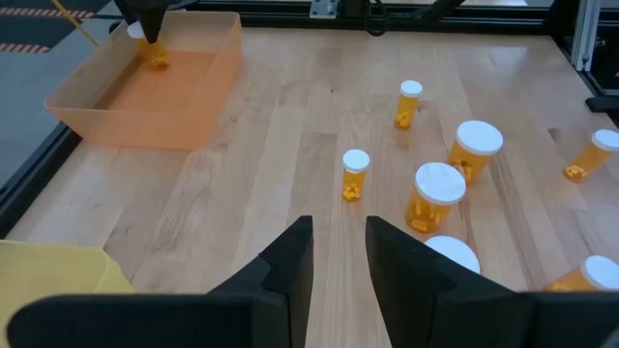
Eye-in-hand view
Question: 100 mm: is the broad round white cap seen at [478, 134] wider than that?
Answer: No.

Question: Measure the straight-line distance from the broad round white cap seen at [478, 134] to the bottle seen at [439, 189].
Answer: Approximately 90 mm.

